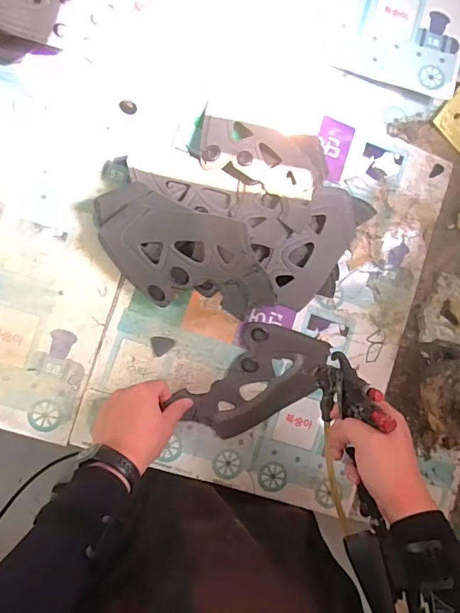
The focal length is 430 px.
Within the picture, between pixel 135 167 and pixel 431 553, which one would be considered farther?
pixel 135 167

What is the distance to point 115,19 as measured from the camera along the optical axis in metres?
0.570

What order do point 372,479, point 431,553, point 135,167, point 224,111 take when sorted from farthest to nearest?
point 224,111 > point 135,167 > point 372,479 > point 431,553

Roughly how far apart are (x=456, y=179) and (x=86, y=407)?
2.030 ft

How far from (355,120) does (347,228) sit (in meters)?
0.172

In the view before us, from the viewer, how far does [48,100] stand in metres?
0.555

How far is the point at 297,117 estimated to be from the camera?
0.602 meters

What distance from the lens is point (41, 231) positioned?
547mm

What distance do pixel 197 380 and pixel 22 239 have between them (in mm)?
286

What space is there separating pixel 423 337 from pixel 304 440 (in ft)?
0.731

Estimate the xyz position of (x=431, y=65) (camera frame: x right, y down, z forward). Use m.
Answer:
(0.295, -0.354, 0.632)

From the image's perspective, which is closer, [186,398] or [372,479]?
[372,479]

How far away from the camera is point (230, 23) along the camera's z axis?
611 mm

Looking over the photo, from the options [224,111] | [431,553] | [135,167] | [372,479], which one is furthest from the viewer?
[224,111]

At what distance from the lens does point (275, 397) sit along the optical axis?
0.583 metres

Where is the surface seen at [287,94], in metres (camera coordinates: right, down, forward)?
(0.082, -0.301, 0.609)

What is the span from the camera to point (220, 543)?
418mm

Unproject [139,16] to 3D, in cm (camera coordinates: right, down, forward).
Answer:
(-12.2, -39.1, 58.1)

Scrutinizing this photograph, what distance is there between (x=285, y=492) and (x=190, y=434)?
0.151 meters

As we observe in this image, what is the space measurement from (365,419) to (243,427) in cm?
18.8

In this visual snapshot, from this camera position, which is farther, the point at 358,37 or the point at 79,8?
the point at 358,37

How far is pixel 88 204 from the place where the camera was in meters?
0.553

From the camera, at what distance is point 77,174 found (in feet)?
1.812
